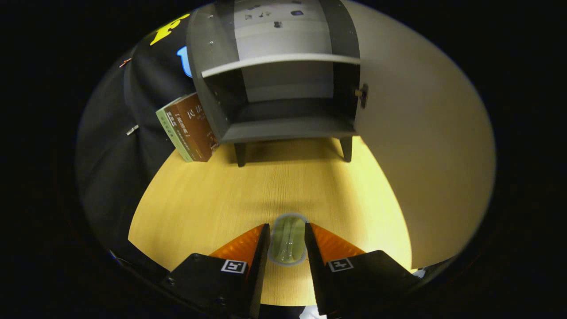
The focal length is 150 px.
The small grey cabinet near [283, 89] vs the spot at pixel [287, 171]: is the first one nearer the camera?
No.

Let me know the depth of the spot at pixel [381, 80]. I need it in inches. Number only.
5.9

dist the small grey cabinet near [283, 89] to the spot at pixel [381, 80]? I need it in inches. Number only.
15.5

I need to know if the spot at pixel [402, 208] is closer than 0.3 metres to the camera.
Yes.

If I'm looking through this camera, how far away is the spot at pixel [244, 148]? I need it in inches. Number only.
15.8

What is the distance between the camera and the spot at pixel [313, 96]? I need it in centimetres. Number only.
48.4

